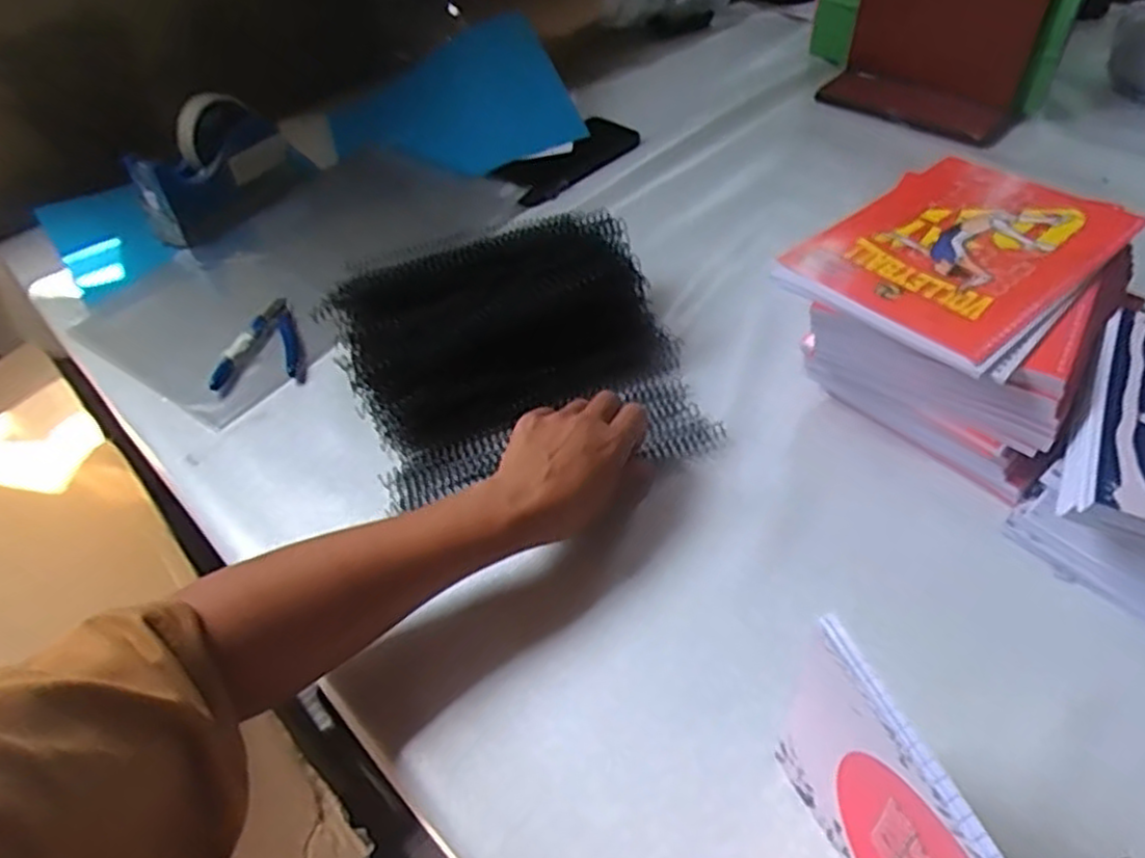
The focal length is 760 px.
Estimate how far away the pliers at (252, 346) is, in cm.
66.0
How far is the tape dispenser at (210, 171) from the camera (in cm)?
78.3
